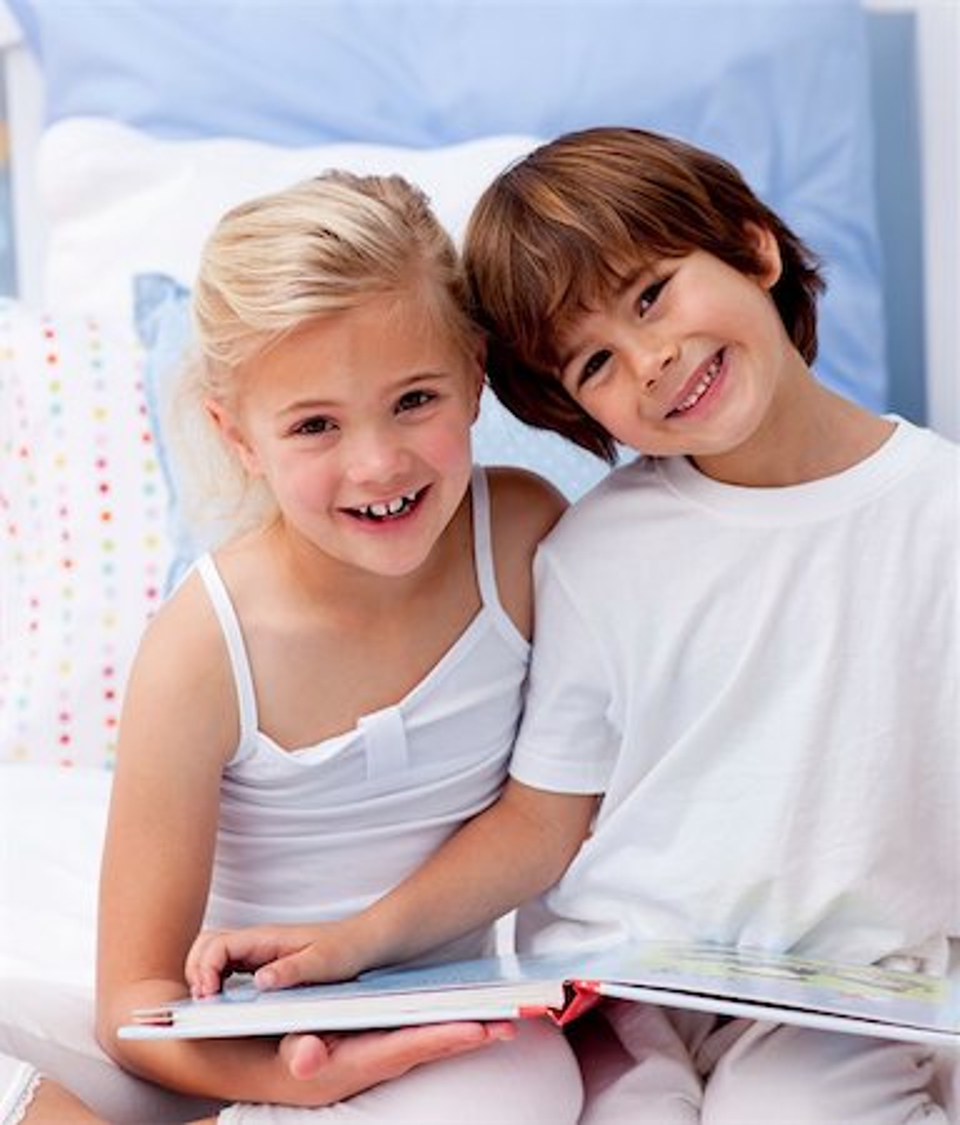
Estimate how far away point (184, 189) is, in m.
2.083
